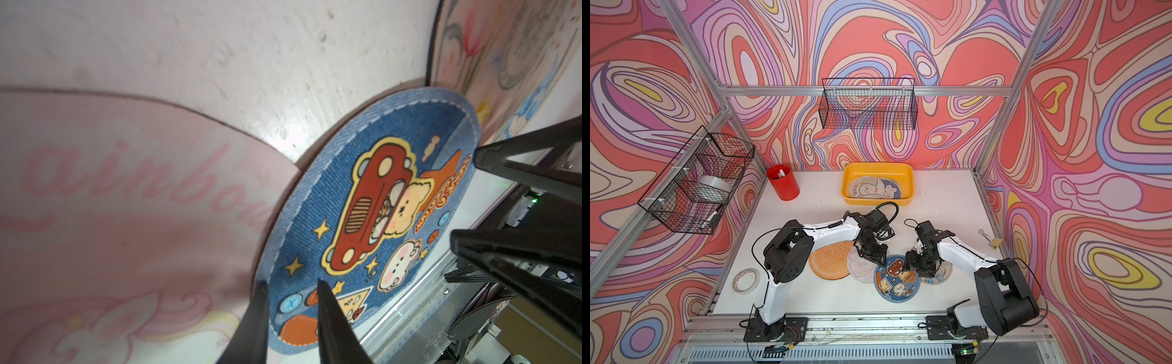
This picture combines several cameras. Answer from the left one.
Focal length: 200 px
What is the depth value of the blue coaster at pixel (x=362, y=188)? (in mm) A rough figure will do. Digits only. 101
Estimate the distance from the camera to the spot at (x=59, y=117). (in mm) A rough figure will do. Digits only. 44
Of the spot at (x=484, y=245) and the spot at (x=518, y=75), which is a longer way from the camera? spot at (x=518, y=75)
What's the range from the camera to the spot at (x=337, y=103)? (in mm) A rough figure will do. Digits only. 77
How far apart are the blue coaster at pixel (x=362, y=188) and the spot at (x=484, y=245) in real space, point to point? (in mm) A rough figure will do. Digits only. 69
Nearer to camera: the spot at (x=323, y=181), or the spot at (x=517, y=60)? spot at (x=323, y=181)
